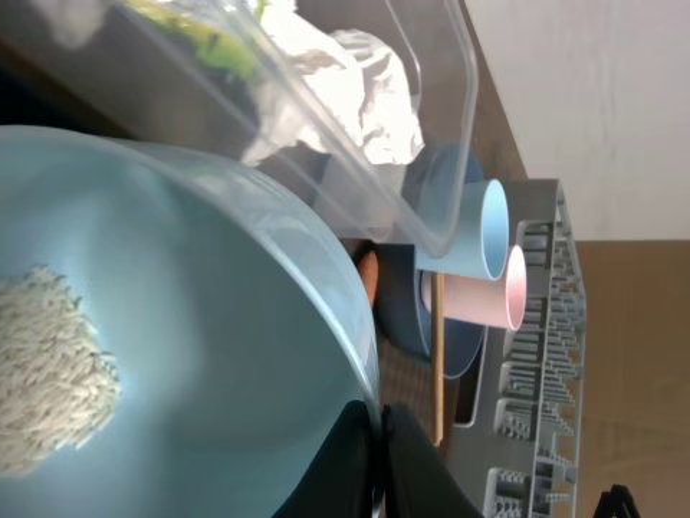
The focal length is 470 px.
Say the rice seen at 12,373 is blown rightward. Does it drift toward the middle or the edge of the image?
The middle
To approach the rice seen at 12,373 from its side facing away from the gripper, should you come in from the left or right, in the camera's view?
Left
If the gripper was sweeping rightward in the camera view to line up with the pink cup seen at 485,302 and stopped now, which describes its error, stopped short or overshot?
Stopped short
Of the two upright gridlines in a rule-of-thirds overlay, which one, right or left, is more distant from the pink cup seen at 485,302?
Left
